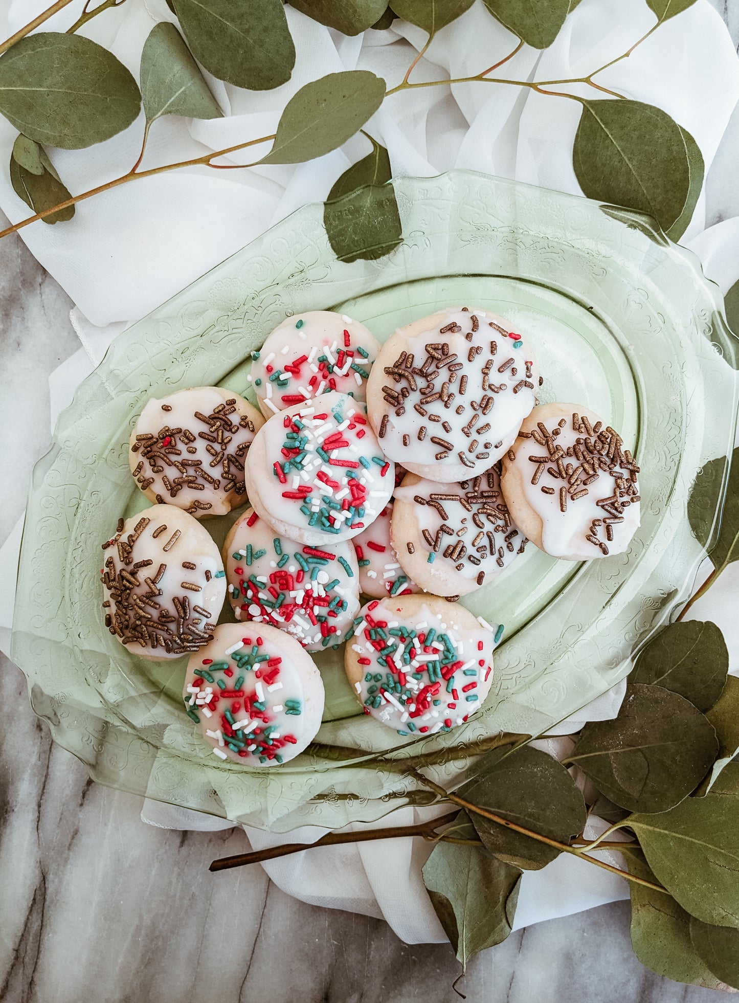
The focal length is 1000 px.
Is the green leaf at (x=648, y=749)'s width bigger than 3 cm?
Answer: Yep
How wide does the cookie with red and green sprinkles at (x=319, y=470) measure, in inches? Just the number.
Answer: 2.3
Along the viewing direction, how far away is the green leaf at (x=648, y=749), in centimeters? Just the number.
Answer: 41.6
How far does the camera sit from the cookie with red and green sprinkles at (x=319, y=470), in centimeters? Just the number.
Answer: 37.7
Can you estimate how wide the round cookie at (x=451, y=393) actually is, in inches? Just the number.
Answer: 2.6
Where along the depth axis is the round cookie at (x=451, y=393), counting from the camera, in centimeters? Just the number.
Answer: 37.6
